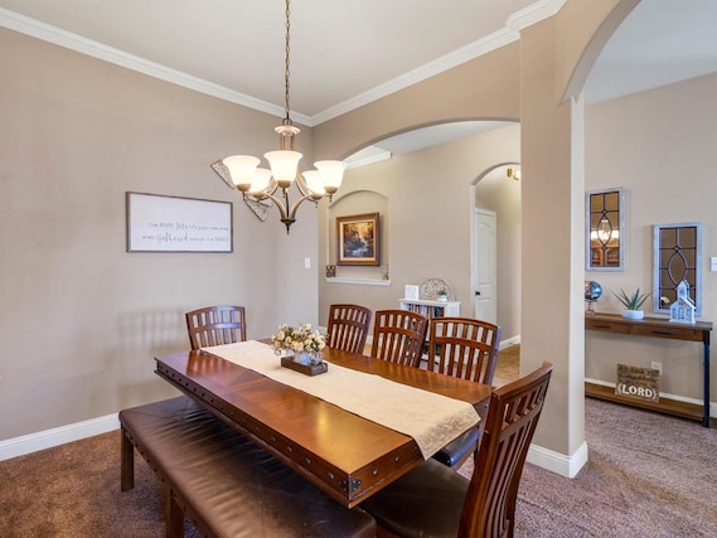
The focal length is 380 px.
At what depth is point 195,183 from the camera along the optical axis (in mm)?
3252

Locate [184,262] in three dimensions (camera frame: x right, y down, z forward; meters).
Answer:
(-1.49, -0.05, 3.20)

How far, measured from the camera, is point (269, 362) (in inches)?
84.7

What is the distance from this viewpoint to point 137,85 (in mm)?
2948

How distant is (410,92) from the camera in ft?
10.6

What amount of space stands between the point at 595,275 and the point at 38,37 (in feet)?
16.6

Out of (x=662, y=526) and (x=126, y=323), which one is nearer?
(x=662, y=526)

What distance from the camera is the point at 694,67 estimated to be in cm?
307

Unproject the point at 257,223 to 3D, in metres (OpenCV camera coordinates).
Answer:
(-0.99, -0.45, 3.68)

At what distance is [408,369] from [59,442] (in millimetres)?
2532

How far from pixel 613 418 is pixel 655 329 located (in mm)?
832

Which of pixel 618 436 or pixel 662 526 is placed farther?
pixel 618 436

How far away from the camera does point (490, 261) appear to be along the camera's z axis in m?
5.56

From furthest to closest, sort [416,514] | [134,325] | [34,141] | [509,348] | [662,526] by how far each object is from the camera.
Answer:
[509,348] → [134,325] → [34,141] → [662,526] → [416,514]

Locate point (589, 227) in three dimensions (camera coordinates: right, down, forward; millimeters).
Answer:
(2366, -427, 3885)

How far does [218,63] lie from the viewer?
2959mm

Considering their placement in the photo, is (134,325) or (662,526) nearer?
(662,526)

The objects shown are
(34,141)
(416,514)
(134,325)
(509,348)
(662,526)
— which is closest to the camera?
(416,514)

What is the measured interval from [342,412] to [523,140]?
6.91 feet

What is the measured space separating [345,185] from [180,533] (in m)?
5.44

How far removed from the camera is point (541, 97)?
2.40 m

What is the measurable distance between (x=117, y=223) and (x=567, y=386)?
3.35 meters

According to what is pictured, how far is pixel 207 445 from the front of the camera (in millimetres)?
1724
